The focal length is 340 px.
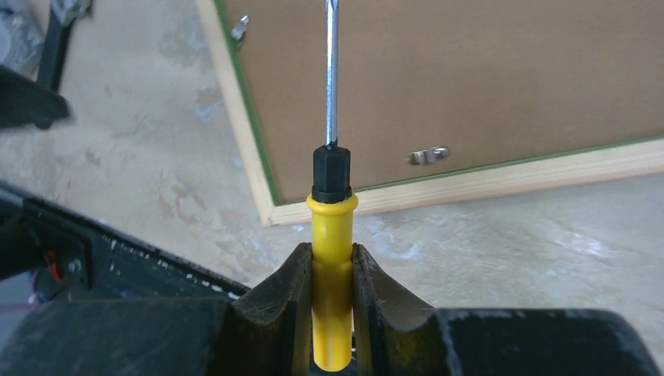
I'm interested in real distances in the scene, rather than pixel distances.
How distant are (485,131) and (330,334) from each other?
0.126 m

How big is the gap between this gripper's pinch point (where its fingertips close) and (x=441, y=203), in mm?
77

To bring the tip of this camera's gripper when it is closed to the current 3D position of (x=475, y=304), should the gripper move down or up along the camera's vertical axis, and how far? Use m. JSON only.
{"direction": "down", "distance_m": 0.045}

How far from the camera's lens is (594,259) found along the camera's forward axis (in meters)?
0.181

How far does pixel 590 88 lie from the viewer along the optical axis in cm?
15.4

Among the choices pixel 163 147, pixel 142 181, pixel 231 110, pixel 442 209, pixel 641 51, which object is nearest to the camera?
pixel 641 51

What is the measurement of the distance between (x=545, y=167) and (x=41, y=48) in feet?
1.394

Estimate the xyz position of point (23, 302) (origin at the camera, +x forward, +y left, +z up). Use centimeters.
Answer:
(48.2, 45.1, -15.7)

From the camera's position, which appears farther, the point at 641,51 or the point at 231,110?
the point at 231,110

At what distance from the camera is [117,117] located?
30.7 cm

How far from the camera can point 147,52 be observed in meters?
0.272

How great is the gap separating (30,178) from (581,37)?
0.534 metres

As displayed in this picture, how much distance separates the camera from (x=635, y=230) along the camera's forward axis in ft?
0.560

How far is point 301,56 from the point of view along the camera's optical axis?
20.8 centimetres

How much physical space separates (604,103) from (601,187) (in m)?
0.044

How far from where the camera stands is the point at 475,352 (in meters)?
0.030

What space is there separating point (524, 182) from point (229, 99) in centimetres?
18.5

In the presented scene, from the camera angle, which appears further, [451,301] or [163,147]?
[163,147]

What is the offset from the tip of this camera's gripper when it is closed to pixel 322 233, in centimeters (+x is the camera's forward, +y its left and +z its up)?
(-2.7, 0.4, 1.1)

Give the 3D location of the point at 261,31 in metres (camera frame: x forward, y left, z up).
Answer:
(0.215, 0.049, 0.102)

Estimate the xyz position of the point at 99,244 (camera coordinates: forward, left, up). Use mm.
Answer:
(378, 269, -58)

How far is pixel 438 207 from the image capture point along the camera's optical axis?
0.684 ft

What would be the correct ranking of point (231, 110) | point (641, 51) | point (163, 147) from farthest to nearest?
point (163, 147) > point (231, 110) > point (641, 51)

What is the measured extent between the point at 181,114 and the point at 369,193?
0.569 feet

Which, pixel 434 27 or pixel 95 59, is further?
pixel 95 59

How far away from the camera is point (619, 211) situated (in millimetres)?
171

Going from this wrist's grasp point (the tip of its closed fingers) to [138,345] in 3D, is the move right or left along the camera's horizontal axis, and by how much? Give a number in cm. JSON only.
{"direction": "left", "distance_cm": 1.6}
